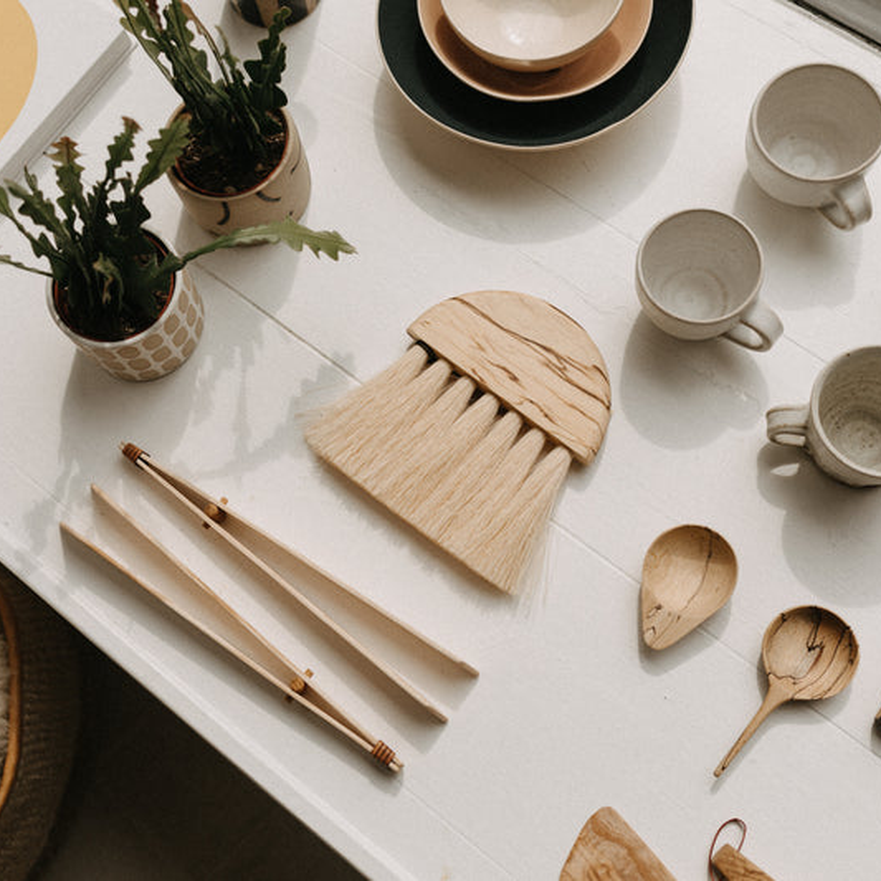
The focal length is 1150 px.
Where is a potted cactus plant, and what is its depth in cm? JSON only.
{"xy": [119, 253], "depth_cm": 62.9}
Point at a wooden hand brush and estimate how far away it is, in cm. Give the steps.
Location: (475, 427)
Endpoints: (395, 513), (574, 321)
Span in the image = √((574 - 395)² + (513 - 321)²) = 262 px
Actual span ≈ 16.2 cm
Depth = focal length × actual span / span in the image = 1150 × 16.2 / 262 = 71.1 cm
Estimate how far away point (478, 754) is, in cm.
67.5
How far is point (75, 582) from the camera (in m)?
0.70
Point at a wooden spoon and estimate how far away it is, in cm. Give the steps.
Location: (800, 663)
Endpoints: (716, 776), (838, 617)
Span in the image = √((838 - 716)² + (776 - 617)²) = 200 px
Actual span ≈ 11.7 cm
Depth = focal length × actual span / span in the image = 1150 × 11.7 / 200 = 67.3 cm
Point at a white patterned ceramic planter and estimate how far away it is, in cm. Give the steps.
Location: (149, 341)
Endpoints: (83, 351), (204, 321)
Span in the image = √((204 - 83)² + (351 - 321)²) = 125 px
Actual span ≈ 7.5 cm
Depth = focal length × actual span / span in the image = 1150 × 7.5 / 125 = 69.0 cm
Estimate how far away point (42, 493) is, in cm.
71.1
